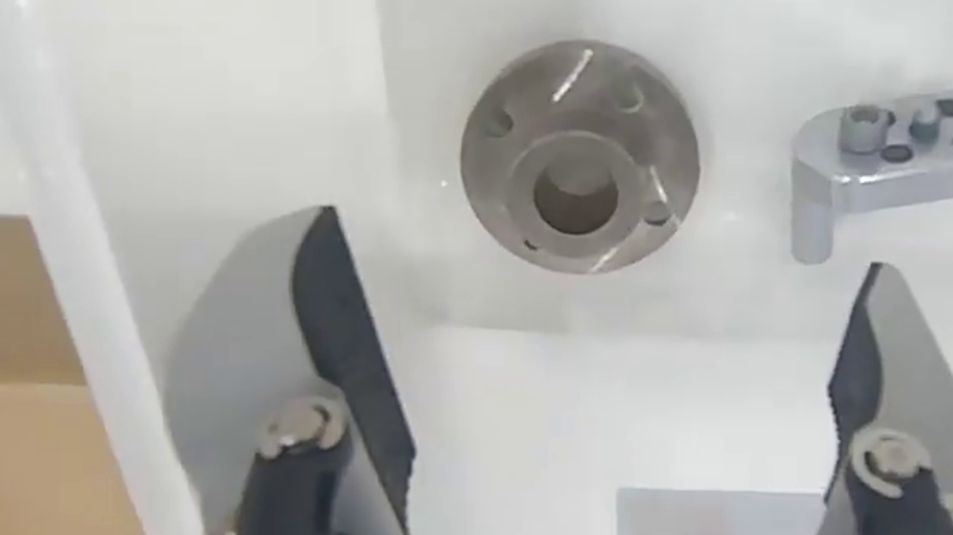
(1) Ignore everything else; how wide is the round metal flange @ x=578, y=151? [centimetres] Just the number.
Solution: 5.2
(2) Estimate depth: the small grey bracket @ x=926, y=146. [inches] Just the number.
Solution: 5.9
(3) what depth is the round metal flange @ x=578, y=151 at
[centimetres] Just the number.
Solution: 16.3
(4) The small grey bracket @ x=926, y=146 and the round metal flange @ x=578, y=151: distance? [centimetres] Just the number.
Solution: 7.2
